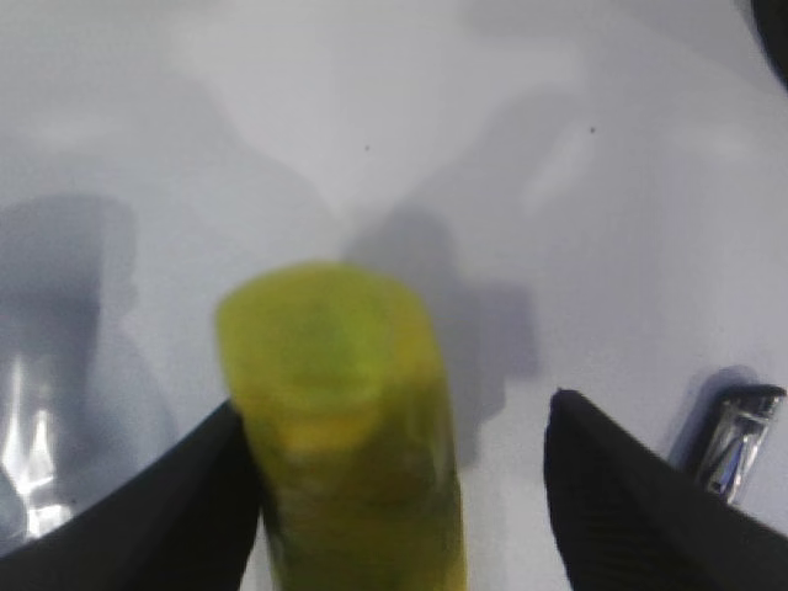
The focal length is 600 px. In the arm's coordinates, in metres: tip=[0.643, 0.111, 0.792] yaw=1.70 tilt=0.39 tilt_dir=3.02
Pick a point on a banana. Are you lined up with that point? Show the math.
Banana: pixel (345, 419)
Spot straight below the gripper: (405, 434)
Gap right in the picture ~ -0.012 m
Gap up in the picture ~ 0.008 m
Picture right, in the arm's axes = (cos(yaw), sin(yaw)) = (cos(1.70), sin(1.70)) = (-0.129, 0.992)
Picture up, in the arm's axes = (-sin(yaw), cos(yaw)) = (-0.992, -0.129)
Move = gap right * picture right + gap up * picture up = -0.012 * (-0.129, 0.992) + 0.008 * (-0.992, -0.129) = (-0.006, -0.013) m
Target = tip + move = (0.643, 0.111) + (-0.006, -0.013) = (0.637, 0.098) m
Distance to move = sqrt((-0.006)**2 + (-0.013)**2) = 0.014 m
Lined up (within 0.02 m)? 0.014 < 0.02, so yes
